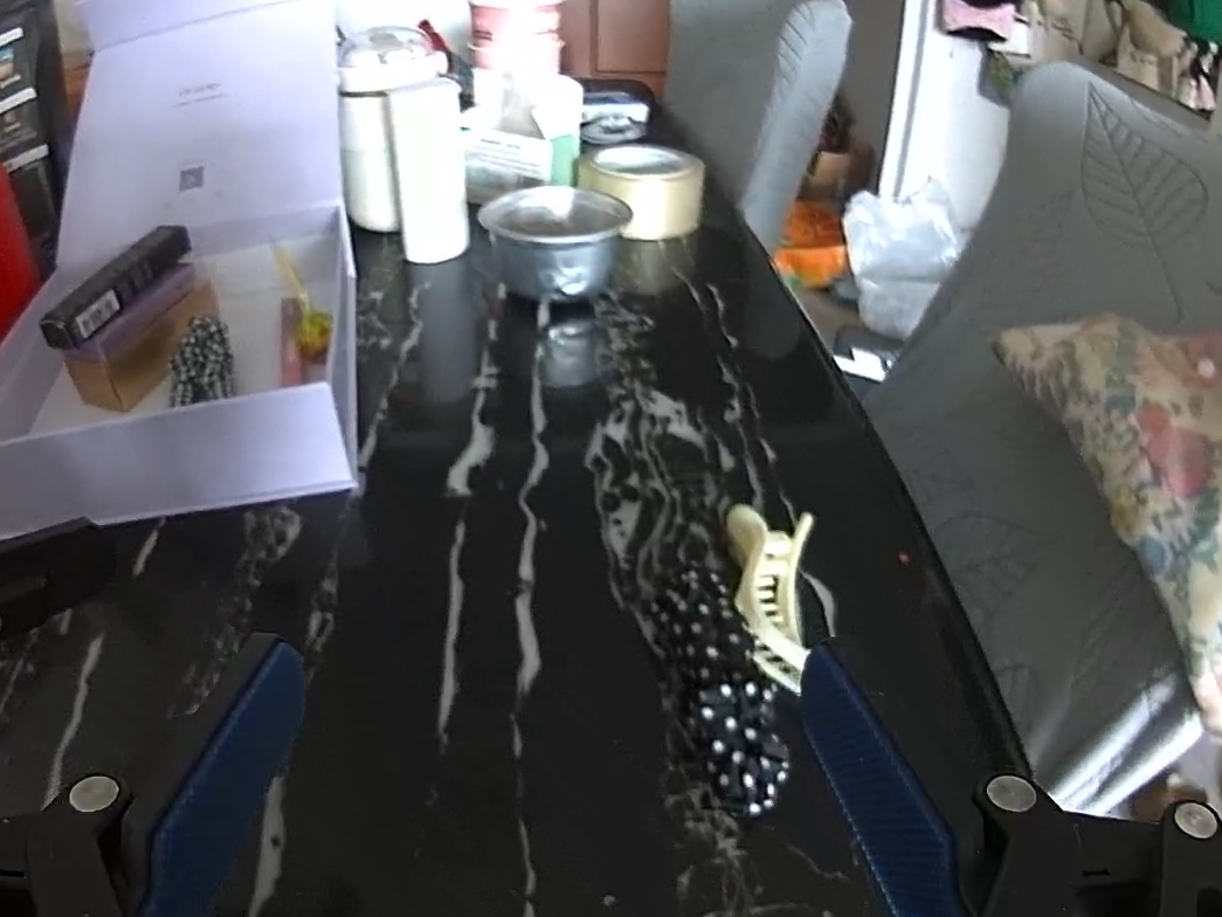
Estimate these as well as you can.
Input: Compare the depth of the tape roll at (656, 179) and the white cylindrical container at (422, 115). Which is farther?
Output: Probably the tape roll.
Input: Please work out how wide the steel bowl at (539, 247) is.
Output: Around 7.7cm, I'd say.
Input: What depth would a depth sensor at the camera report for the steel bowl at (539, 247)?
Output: Estimated at 41.4cm.
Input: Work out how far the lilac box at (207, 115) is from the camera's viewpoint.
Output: It's about 45.6cm away.
